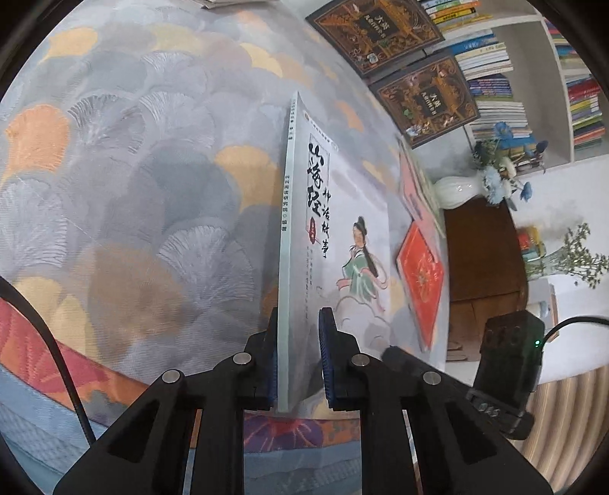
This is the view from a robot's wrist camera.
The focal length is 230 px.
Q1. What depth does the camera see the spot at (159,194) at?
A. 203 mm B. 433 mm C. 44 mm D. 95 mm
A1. D

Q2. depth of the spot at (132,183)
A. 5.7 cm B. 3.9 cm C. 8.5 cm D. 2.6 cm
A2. C

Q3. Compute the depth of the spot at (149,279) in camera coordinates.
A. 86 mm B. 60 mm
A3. A

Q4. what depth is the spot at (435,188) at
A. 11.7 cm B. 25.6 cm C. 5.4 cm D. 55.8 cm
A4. D

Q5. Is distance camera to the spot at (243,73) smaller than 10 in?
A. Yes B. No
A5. A

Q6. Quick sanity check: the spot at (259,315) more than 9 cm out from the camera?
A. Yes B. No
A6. A

